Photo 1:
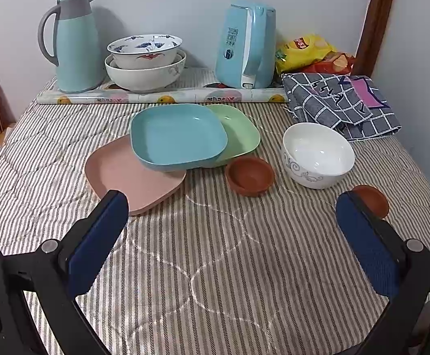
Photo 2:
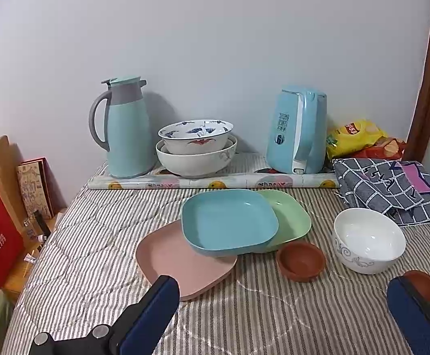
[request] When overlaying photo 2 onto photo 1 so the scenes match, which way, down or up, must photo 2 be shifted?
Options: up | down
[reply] up
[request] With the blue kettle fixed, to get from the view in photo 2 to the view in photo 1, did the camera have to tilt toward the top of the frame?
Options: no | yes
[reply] no
